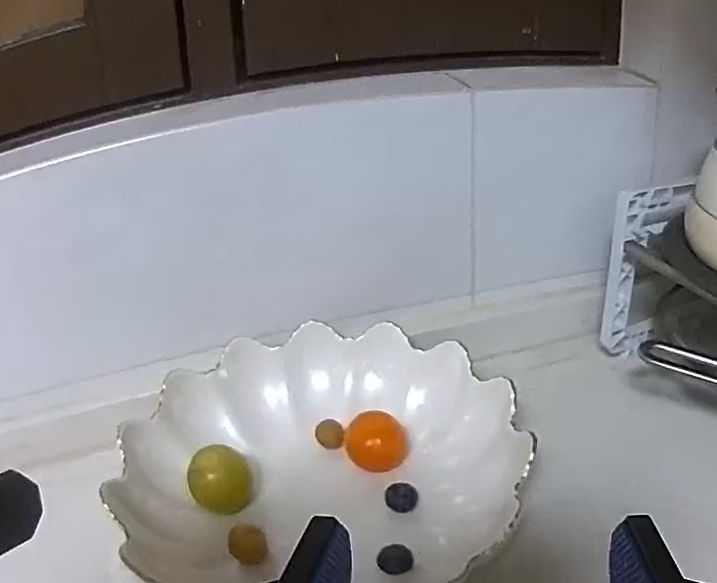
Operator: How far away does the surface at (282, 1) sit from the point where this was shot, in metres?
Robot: It's 0.462 metres away.
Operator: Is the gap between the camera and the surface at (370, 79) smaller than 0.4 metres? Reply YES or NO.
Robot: NO
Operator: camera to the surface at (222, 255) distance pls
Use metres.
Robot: 0.476 metres, roughly.
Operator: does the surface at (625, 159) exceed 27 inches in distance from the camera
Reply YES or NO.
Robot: NO
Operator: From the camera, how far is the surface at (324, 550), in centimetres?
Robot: It's about 10.4 centimetres away.
